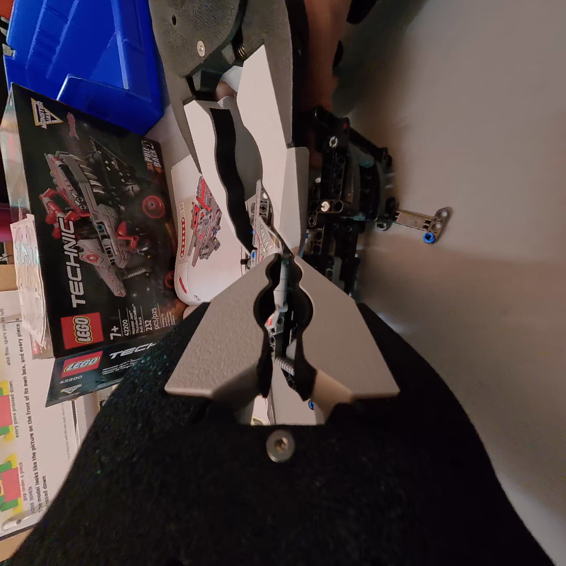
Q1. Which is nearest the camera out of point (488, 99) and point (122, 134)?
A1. point (488, 99)

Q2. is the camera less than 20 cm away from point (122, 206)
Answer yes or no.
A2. no

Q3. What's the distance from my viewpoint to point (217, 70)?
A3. 13.0 cm

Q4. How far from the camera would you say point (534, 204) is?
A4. 13.3 cm

